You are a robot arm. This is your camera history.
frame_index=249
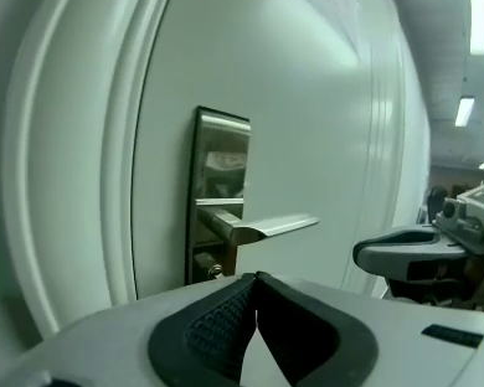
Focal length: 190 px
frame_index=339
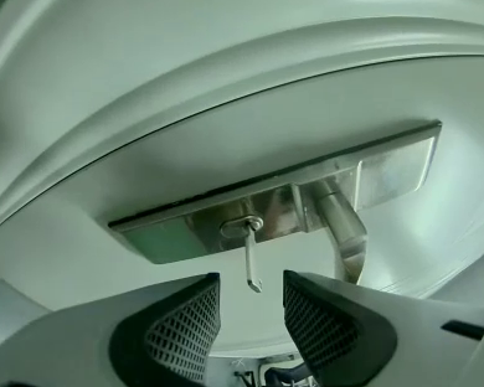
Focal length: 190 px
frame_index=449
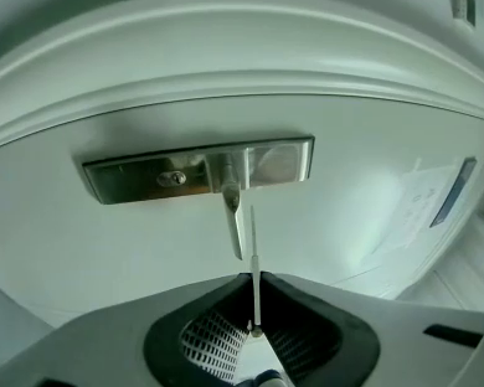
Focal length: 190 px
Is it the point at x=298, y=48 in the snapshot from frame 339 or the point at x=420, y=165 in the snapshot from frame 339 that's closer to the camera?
the point at x=298, y=48 in the snapshot from frame 339
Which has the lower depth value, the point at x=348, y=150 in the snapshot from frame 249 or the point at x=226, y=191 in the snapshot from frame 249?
the point at x=226, y=191 in the snapshot from frame 249
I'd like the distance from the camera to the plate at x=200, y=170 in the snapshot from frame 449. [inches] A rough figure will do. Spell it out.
ten inches
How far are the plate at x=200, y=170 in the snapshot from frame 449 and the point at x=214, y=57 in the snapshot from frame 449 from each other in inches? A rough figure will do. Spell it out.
five inches
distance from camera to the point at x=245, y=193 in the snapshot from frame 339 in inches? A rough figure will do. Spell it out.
six inches
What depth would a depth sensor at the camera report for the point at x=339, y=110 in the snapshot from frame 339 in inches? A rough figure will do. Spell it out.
four inches
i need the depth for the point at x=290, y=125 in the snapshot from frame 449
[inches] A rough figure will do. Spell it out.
nine inches
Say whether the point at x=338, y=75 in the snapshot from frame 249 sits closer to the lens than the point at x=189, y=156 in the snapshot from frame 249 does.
no
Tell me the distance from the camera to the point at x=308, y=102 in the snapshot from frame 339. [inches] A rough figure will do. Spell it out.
four inches
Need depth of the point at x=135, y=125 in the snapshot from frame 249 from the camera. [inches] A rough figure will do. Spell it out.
six inches
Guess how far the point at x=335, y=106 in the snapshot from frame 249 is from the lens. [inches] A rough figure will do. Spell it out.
thirteen inches
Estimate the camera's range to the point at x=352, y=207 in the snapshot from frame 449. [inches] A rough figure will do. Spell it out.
fourteen inches
